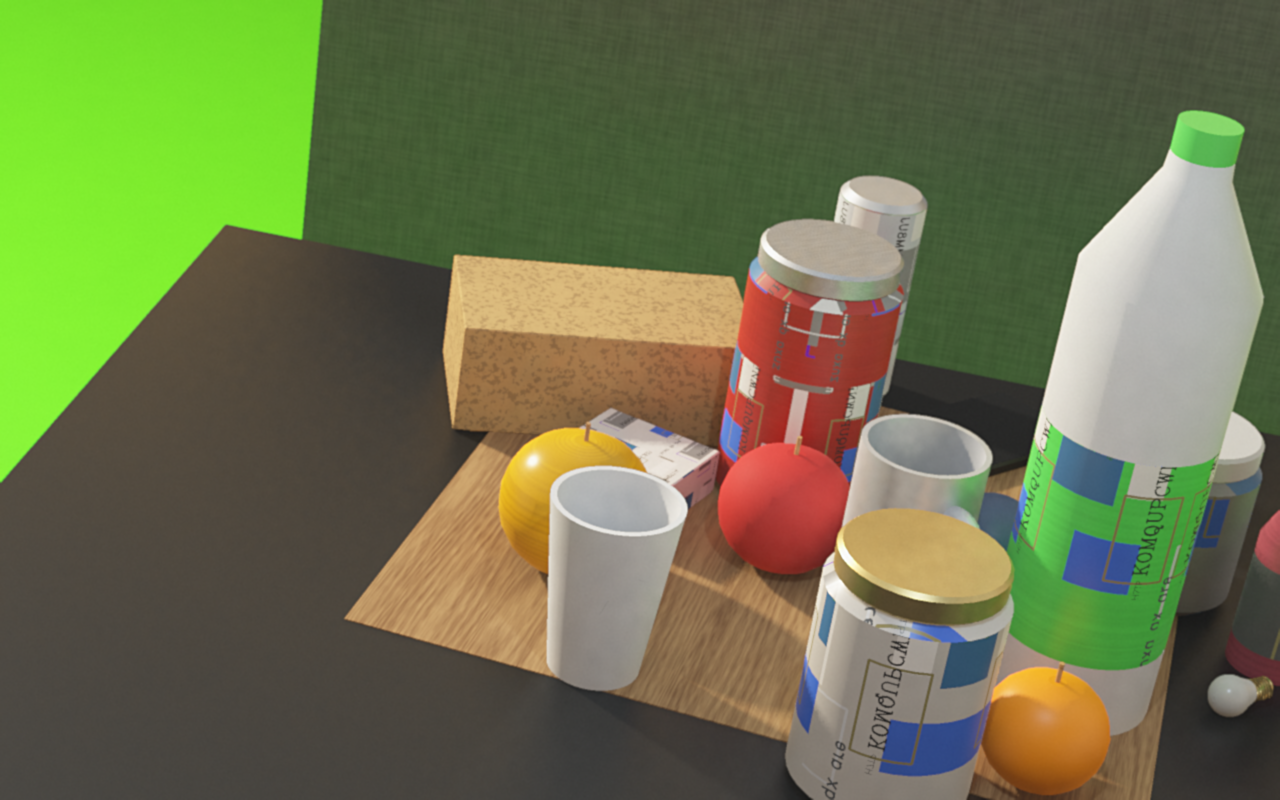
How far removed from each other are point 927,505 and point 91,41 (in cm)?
288.1

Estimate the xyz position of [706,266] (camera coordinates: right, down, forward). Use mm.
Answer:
(50, -101, 1850)

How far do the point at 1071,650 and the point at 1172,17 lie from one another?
26.16 inches

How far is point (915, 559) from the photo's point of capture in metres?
1.095

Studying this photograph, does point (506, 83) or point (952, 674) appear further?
point (506, 83)

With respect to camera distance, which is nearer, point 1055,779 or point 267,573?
point 1055,779

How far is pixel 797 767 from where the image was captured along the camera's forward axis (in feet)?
3.728

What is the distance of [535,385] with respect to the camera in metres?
1.406

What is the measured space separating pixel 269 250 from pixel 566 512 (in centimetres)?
51.3

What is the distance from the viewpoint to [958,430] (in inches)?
49.55

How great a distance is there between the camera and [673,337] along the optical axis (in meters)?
1.412

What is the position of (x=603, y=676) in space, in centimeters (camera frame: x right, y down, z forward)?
(-1.8, 13.5, 119.0)

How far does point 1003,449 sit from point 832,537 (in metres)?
0.220

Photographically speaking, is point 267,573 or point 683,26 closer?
point 267,573

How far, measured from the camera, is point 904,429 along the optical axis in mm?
1265

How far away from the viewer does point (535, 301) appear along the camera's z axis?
1.429 metres

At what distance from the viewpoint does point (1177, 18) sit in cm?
171.1

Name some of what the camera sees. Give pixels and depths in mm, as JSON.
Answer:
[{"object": "cup", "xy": [607, 571], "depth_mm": 1155}, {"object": "bulb", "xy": [1237, 693], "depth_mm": 1245}]
